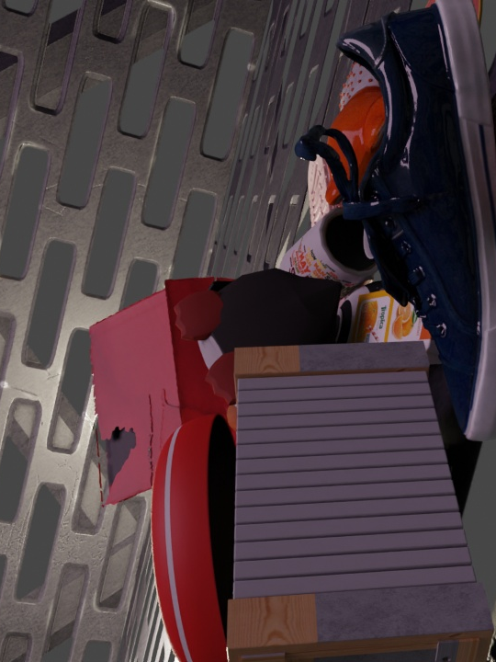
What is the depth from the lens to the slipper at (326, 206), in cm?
97.9
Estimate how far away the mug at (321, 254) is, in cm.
85.4
